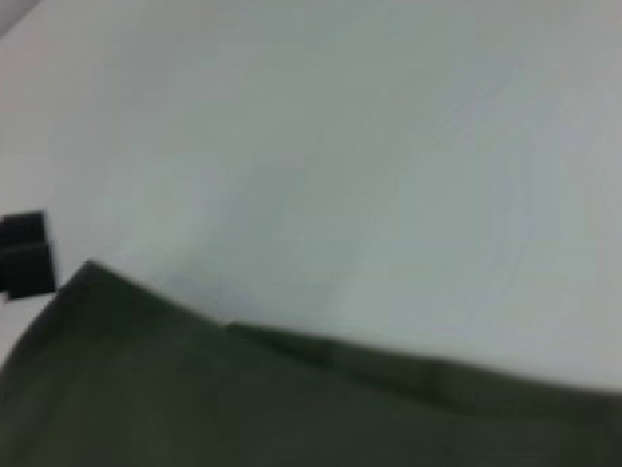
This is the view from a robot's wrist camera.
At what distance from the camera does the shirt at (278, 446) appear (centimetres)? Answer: 27.3 centimetres
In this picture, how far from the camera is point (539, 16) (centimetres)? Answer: 40.7 centimetres
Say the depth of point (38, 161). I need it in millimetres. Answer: 550 millimetres
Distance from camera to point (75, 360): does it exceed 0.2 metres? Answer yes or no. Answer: yes
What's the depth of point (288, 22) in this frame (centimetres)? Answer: 53.5 centimetres
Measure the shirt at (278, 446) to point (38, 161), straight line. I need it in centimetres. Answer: 34.9 centimetres
